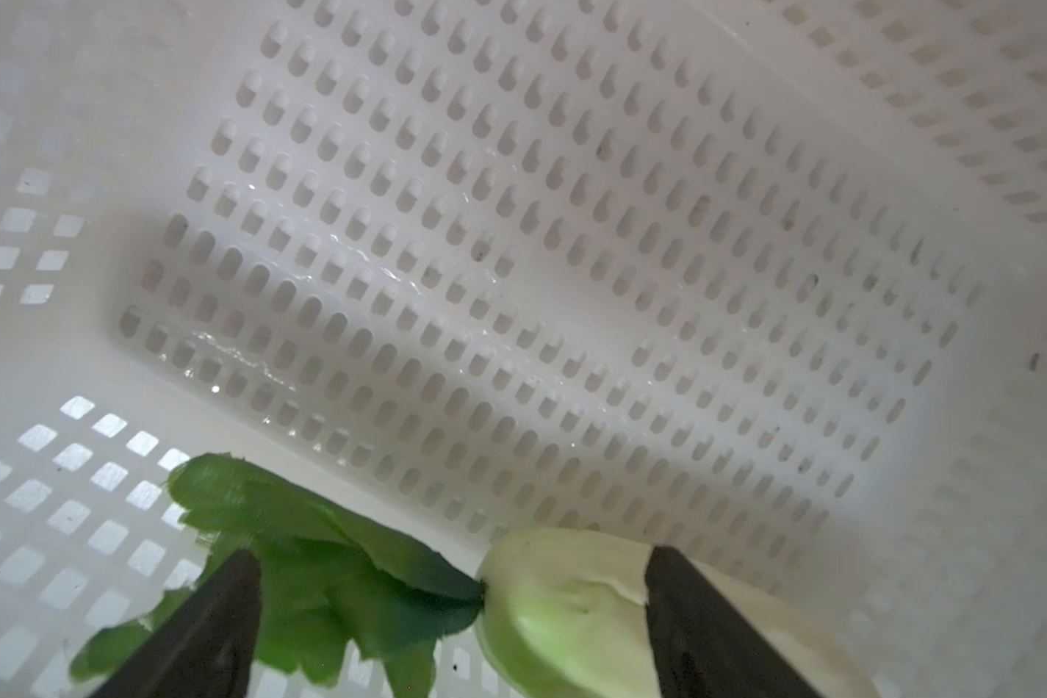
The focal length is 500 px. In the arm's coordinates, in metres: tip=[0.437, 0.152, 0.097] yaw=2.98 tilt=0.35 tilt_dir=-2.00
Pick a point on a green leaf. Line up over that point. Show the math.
Green leaf: pixel (408, 668)
Where the gripper would land: (426, 423)
Error right in the picture ≈ -0.007 m
Error up in the picture ≈ -0.037 m
Picture right, in the arm's axes = (cos(yaw), sin(yaw)) = (cos(2.98), sin(2.98)) = (-0.987, 0.161)
Picture up, in the arm's axes = (-sin(yaw), cos(yaw)) = (-0.161, -0.987)
Move = error right · picture right + error up · picture up = -0.007 · (-0.987, 0.161) + (-0.037) · (-0.161, -0.987) = (0.013, 0.035) m
Target = tip + move = (0.437, 0.152) + (0.013, 0.035) = (0.450, 0.187) m
Distance to move = √(0.013² + 0.035²) = 0.037 m
Lined up to begin with (within 0.02 m)? 0.037 ≥ 0.02, so no
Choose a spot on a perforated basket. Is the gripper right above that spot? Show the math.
Perforated basket: pixel (614, 200)
Where the gripper would land: (426, 423)
Error right in the picture ≈ 0.063 m
Error up in the picture ≈ 0.071 m
Picture right, in the arm's axes = (cos(yaw), sin(yaw)) = (cos(2.98), sin(2.98)) = (-0.987, 0.161)
Picture up, in the arm's axes = (-sin(yaw), cos(yaw)) = (-0.161, -0.987)
Move = error right · picture right + error up · picture up = 0.063 · (-0.987, 0.161) + 0.071 · (-0.161, -0.987) = (-0.074, -0.060) m
Target = tip + move = (0.437, 0.152) + (-0.074, -0.060) = (0.363, 0.092) m
Distance to move = √((-0.074)² + (-0.060)²) = 0.095 m
Lined up (within 0.02 m)? 0.095 ≥ 0.02, so no
